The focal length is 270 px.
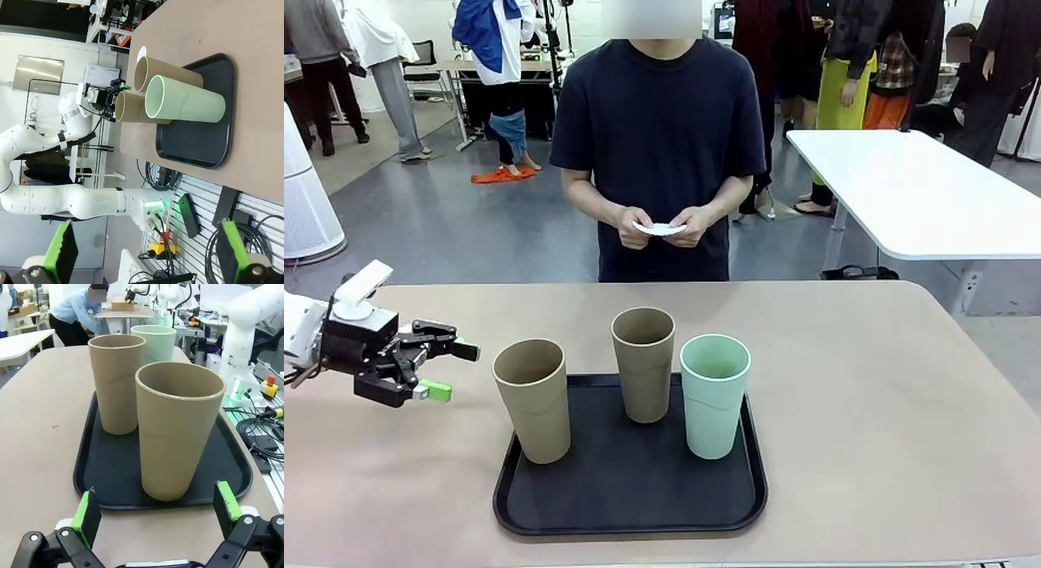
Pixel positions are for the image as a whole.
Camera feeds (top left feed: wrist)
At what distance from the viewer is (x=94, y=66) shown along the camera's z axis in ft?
14.08

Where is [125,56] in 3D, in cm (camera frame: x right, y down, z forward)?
(-27.6, -152.2, 448.7)

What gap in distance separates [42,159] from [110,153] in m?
1.14

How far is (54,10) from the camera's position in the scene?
4.30 meters

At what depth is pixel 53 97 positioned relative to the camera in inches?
167.10

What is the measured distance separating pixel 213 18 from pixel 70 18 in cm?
453.1

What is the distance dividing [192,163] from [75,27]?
4580 mm

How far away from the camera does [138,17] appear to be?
3.16 metres

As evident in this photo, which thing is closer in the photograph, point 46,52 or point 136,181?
point 136,181

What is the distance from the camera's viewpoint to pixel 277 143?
41.7 centimetres

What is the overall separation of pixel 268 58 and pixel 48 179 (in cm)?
408.9

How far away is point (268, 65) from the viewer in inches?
17.41

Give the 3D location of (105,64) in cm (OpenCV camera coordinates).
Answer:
(-63.2, -139.3, 453.3)

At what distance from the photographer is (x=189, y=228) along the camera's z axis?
2.827 feet

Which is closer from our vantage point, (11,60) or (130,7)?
(130,7)

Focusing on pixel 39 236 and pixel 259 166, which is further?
pixel 39 236

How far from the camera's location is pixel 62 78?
4281 millimetres
